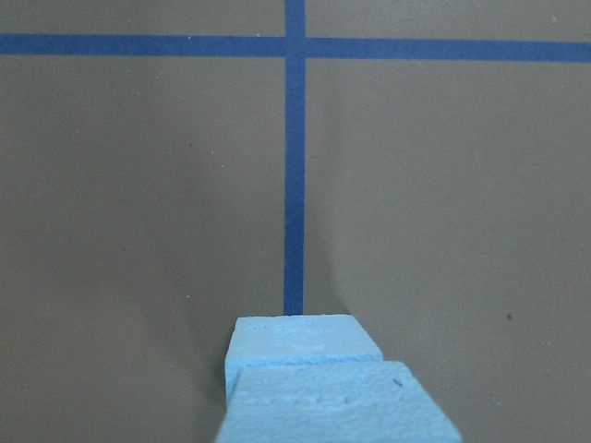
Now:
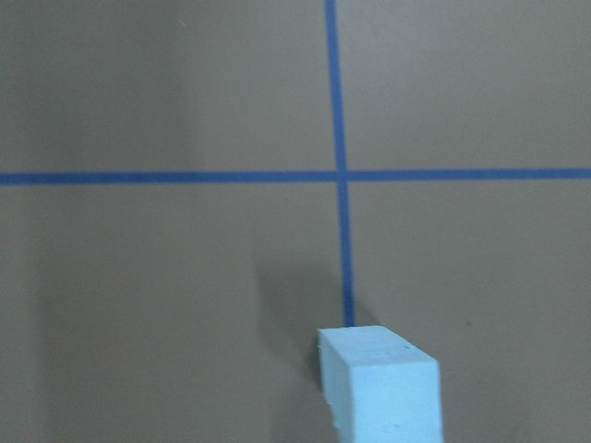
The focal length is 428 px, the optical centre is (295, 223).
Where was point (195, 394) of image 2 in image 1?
out of view
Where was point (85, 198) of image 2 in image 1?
out of view
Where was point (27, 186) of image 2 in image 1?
out of view
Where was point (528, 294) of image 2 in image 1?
out of view
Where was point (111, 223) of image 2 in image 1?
out of view
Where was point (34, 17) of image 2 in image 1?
out of view
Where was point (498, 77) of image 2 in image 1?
out of view
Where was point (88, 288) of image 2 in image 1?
out of view
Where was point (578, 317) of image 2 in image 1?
out of view
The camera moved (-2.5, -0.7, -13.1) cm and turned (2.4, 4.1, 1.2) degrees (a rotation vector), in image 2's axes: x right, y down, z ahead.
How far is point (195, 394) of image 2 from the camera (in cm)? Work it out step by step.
Match in image 1: out of view, so can't triangulate
Depth ~ 34.0 cm
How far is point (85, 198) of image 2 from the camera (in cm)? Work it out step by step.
Match in image 1: out of view, so can't triangulate
Depth ~ 32.8 cm
